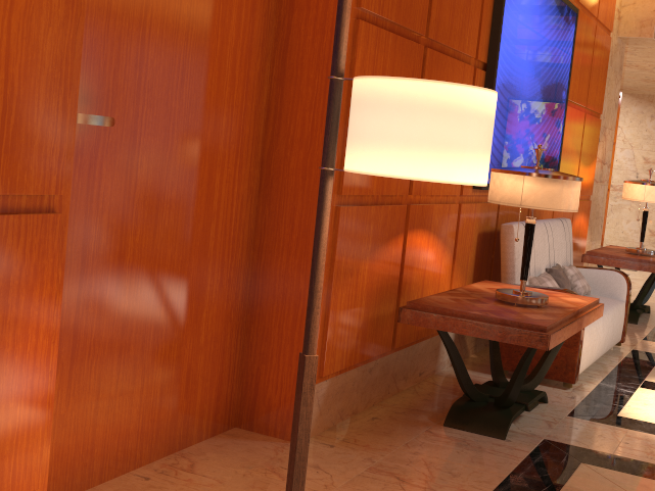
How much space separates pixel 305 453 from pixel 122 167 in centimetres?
153

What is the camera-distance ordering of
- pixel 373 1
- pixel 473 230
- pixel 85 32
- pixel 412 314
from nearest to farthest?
pixel 85 32, pixel 373 1, pixel 412 314, pixel 473 230

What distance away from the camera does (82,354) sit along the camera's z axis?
124 inches

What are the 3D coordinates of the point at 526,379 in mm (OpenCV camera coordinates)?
(1076, 723, 4861)

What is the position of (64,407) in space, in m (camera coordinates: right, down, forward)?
(-0.88, 0.54, 3.10)

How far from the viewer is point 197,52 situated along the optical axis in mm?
3462

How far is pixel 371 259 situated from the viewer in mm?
4260

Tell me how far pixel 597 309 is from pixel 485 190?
119 centimetres

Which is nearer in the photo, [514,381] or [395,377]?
[514,381]

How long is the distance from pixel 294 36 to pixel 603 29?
537 cm

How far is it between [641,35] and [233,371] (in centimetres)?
675

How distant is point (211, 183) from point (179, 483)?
116 centimetres

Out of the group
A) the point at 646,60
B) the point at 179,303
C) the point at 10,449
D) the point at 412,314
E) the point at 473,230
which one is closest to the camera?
the point at 10,449

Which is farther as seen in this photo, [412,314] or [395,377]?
[395,377]

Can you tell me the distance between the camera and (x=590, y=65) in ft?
26.1

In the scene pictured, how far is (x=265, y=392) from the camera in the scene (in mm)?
4025

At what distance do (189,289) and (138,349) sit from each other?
0.35 meters

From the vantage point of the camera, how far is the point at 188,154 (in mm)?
3504

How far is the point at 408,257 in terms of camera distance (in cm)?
467

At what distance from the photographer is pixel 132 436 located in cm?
345

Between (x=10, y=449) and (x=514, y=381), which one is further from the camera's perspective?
(x=514, y=381)

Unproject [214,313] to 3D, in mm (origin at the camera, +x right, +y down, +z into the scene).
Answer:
(-472, 285, 3819)

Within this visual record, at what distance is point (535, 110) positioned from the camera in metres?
6.32
